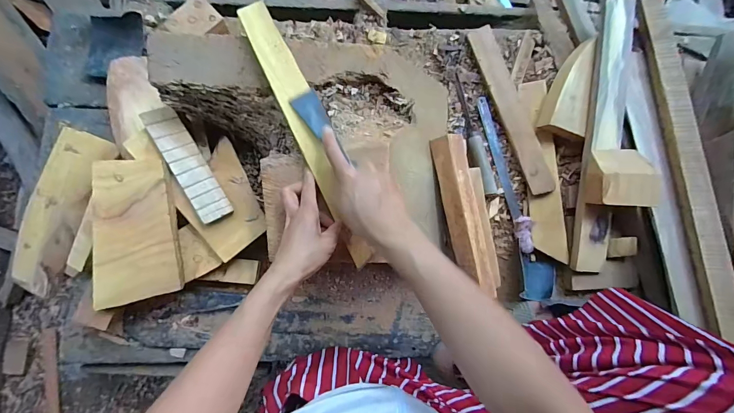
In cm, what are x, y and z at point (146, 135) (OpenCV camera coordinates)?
(-35.0, -11.2, 57.2)

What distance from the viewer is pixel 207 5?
0.635m

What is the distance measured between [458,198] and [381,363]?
11.34 inches

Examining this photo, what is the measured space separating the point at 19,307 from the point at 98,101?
93.9 cm

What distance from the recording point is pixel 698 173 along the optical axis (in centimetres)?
61.5

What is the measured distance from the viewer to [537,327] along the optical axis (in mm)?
504

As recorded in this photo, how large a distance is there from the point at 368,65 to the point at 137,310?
21.80 inches

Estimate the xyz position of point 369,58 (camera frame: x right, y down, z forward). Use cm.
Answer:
(0.4, -21.5, 52.4)

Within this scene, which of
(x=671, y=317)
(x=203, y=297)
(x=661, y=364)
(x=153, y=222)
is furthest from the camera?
(x=203, y=297)

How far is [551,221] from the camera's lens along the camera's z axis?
0.673m

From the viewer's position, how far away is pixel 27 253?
600 millimetres

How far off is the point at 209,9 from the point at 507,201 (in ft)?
2.129

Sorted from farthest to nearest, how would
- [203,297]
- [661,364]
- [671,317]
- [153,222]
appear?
[203,297] → [153,222] → [671,317] → [661,364]

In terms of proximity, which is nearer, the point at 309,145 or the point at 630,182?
the point at 309,145

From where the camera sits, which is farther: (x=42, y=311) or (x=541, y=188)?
(x=42, y=311)

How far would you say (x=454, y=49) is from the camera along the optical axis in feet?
2.309

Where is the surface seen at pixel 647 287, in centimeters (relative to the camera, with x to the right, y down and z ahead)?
(51.8, 14.9, 66.7)

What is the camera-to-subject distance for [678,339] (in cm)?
37.6

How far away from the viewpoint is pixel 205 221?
1.861 ft

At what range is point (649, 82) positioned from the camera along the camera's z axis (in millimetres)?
682

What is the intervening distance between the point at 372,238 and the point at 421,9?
591 mm

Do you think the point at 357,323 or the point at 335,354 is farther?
the point at 357,323

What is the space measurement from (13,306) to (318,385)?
50.32 inches
